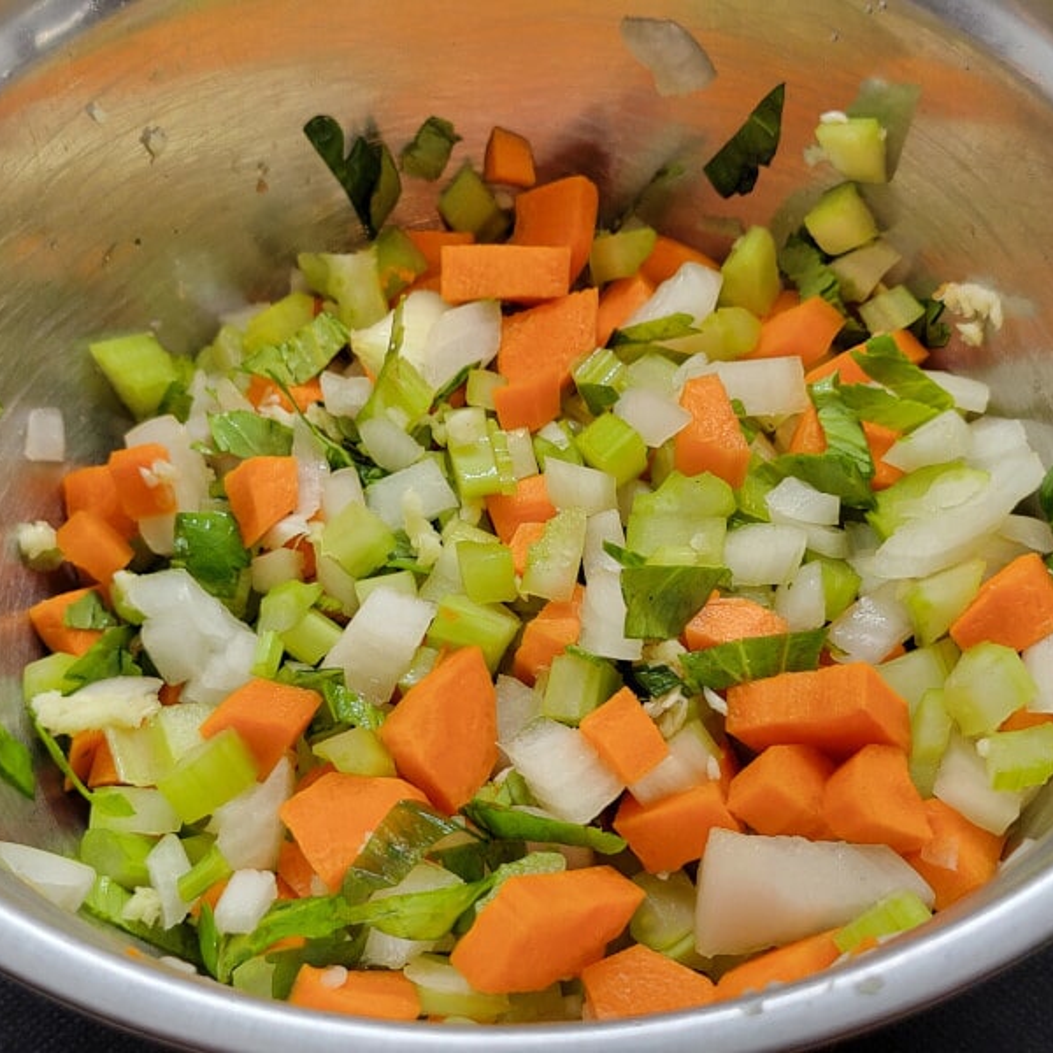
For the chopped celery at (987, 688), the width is 12 mm.
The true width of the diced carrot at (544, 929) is 14 mm.
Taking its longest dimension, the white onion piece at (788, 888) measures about 28 mm.
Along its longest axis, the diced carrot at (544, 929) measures 25 mm.
